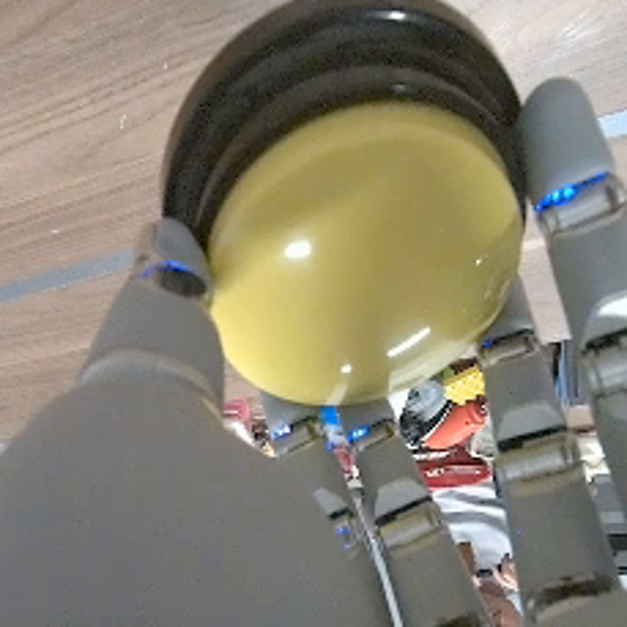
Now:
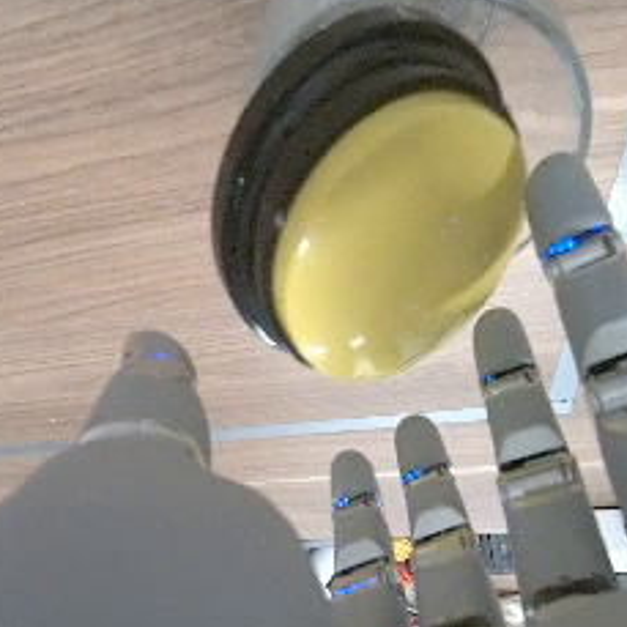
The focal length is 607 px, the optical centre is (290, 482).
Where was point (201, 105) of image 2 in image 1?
out of view
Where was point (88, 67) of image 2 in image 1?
out of view
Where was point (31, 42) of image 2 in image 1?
out of view
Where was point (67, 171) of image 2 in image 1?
out of view
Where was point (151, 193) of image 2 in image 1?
out of view
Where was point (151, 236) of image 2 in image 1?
out of view
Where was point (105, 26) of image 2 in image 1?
out of view
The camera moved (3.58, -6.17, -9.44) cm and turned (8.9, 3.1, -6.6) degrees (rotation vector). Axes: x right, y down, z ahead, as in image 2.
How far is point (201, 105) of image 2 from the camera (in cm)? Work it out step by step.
Match in image 1: out of view, so can't triangulate
Depth by eye ≈ 26.6 cm
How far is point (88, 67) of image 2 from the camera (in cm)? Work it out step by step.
Match in image 1: out of view, so can't triangulate
Depth by eye ≈ 25.4 cm
